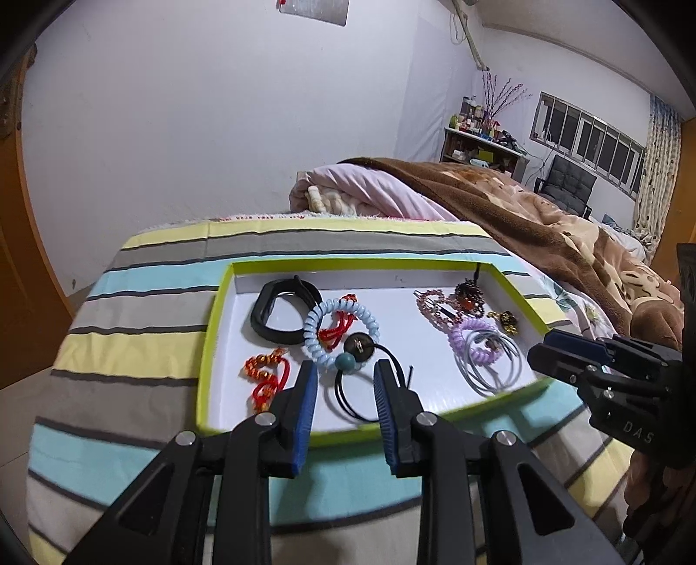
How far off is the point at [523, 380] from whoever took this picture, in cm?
Around 18.6 cm.

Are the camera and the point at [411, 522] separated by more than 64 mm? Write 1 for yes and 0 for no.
1

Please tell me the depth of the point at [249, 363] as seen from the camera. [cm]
Around 16.8 cm.

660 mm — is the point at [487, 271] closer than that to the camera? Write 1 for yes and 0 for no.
1

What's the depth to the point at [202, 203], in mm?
Around 1018 mm.

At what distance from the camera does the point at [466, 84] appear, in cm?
Around 166.9 cm.

